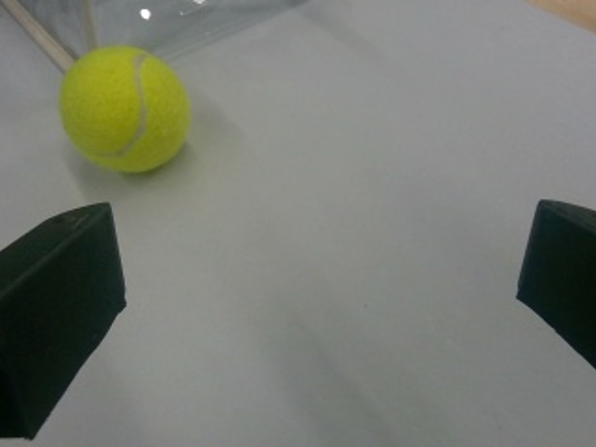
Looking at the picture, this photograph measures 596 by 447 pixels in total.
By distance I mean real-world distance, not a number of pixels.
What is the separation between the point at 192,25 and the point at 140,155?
178 mm

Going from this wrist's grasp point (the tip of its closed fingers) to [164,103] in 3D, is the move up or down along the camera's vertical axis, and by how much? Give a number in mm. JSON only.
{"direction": "up", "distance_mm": 67}

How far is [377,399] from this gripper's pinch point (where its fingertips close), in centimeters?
9.2

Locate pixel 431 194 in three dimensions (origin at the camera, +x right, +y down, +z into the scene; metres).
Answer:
(0.076, -0.016, 0.231)

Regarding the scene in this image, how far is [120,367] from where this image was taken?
176mm

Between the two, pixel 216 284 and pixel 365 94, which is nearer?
pixel 216 284

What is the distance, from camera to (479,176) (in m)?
0.239

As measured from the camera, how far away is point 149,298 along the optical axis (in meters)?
0.194

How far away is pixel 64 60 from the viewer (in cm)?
29.5

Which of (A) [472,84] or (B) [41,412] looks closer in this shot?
(B) [41,412]

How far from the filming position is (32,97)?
0.913 ft

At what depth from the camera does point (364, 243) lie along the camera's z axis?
212 millimetres

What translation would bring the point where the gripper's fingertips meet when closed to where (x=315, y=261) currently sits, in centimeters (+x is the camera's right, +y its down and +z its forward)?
(0.2, 1.3, 9.3)

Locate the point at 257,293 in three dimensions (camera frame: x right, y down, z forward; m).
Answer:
(-0.019, 0.034, 0.196)

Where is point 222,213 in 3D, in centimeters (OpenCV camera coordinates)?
(-4.1, -0.6, 22.3)

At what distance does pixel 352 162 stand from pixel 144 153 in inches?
4.65

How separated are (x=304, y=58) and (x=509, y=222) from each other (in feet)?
0.607

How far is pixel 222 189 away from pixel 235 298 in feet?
0.227

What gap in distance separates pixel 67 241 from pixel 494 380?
174 mm

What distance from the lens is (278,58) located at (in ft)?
0.997

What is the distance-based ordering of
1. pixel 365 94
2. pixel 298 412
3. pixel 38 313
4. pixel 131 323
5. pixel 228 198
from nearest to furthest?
pixel 38 313
pixel 298 412
pixel 131 323
pixel 228 198
pixel 365 94

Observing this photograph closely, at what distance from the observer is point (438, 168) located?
24.2 centimetres

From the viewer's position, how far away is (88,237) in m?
0.076

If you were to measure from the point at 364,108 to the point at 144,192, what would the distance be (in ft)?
0.494

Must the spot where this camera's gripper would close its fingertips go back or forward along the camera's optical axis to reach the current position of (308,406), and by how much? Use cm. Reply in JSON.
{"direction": "forward", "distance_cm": 5.5}

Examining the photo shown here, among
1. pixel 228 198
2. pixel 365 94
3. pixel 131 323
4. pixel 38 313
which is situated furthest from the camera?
pixel 365 94

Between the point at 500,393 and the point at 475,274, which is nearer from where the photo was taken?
the point at 500,393
